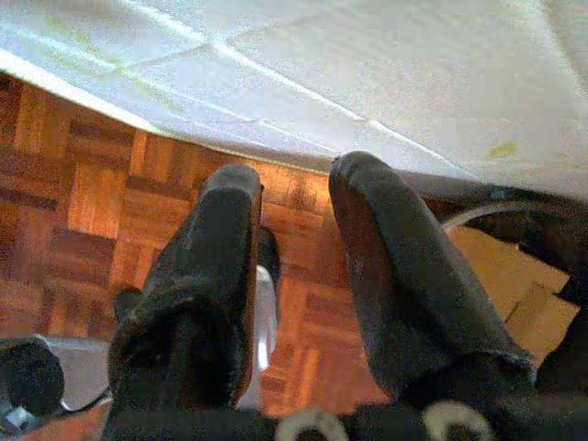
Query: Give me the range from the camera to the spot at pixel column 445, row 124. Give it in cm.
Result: 20.0
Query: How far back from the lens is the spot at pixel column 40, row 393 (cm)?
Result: 35.1
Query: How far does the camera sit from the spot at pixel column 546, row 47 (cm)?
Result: 10.5
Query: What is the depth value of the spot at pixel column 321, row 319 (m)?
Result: 0.724
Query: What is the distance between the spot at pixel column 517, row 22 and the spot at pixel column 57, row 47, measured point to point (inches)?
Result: 10.9
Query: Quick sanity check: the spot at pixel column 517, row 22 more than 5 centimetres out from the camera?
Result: yes
